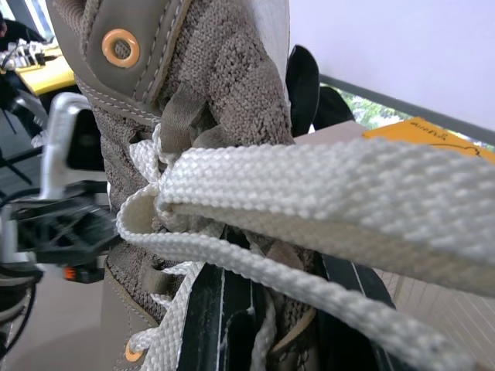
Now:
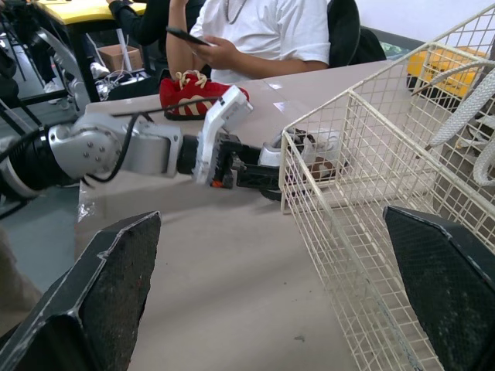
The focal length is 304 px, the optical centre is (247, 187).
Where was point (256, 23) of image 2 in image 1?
hidden
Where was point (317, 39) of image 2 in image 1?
hidden
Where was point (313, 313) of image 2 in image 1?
out of view
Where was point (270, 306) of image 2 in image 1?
out of view
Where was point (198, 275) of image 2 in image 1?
out of view
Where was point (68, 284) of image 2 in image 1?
on the gripper
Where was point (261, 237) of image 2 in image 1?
out of view
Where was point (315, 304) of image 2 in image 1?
out of view
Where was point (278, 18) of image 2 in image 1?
hidden
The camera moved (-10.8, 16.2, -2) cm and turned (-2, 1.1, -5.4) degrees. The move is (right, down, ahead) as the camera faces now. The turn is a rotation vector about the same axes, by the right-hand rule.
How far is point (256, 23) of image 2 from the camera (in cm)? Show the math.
In image 1: hidden, so can't triangulate
Depth ≈ 89.7 cm
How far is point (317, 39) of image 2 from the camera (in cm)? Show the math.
In image 1: hidden, so can't triangulate
Depth ≈ 84.6 cm
